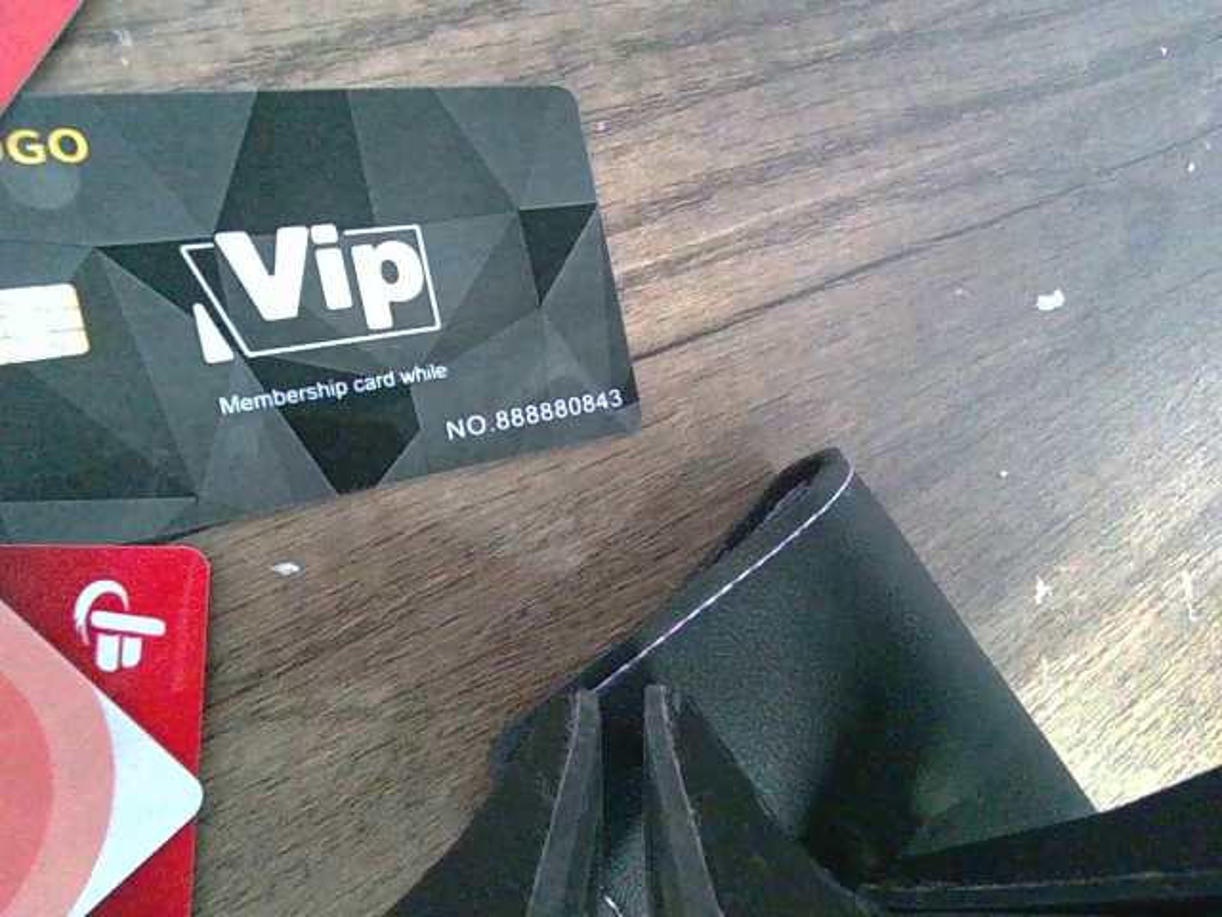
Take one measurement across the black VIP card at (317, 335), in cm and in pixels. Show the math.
True size: about 5.4 cm
Opposite edges: (313, 93), (320, 498)
Apparent size = sqrt((320 - 313)^2 + (498 - 93)^2) = 405 px
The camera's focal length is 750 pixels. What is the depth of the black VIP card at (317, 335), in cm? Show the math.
Distance from the camera = focal length * true size / apparent size = 750 * 5.4 / 405 = 10.0 cm
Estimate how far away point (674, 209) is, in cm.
12.1
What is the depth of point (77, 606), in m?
0.086
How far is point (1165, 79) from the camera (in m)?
0.172
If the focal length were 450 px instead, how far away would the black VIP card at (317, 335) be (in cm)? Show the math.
Distance from the camera = focal length * true size / apparent size = 450 * 5.4 / 405 = 6.0 cm
